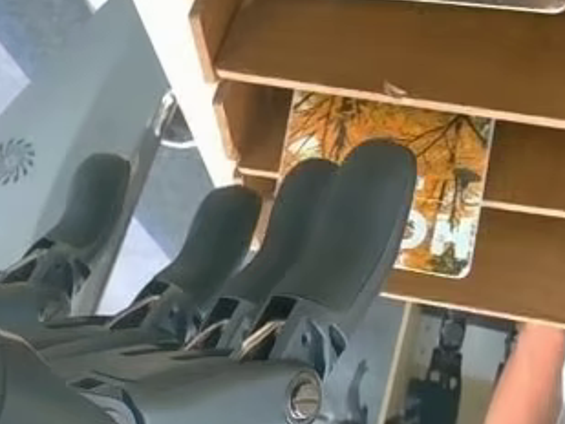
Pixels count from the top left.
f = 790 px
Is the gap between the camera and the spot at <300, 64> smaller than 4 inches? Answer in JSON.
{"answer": false}
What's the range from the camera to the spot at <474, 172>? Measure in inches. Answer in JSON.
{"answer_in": 7.6}
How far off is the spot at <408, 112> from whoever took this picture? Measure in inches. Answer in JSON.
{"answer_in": 7.8}
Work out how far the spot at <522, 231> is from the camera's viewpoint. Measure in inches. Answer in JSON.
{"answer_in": 8.4}
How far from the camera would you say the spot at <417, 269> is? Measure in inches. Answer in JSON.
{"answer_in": 7.8}
